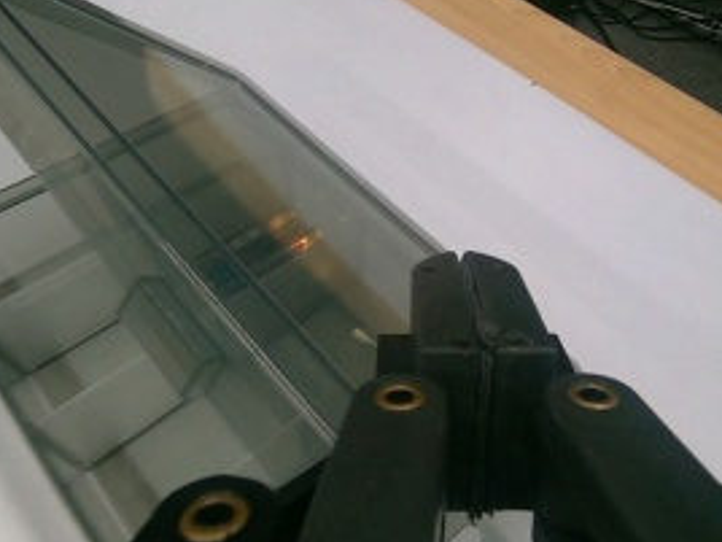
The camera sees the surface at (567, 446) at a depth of 6.3 cm.
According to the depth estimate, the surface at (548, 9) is 151.5 cm from the camera.
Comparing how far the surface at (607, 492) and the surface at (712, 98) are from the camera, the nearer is the surface at (607, 492).
